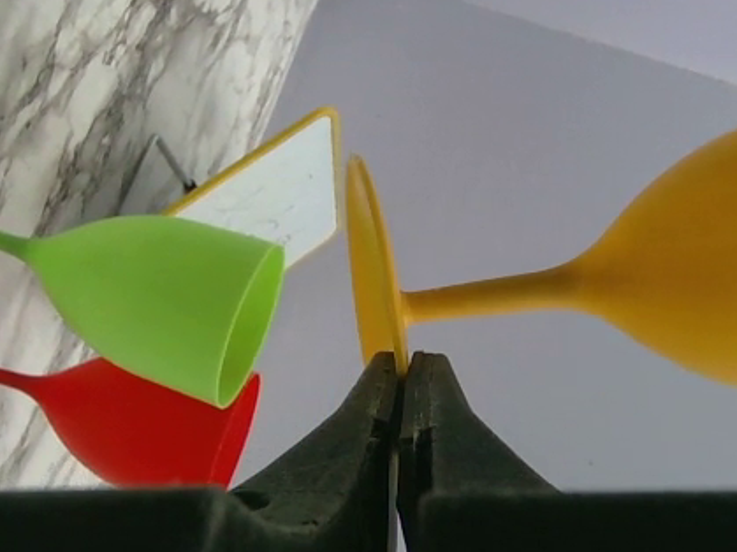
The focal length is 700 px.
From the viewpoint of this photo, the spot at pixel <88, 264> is 32 cm away.
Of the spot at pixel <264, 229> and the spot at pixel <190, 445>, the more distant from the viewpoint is the spot at pixel <264, 229>.
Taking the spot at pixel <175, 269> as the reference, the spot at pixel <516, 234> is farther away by 55 cm.
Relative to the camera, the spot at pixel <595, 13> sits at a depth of 91 cm.
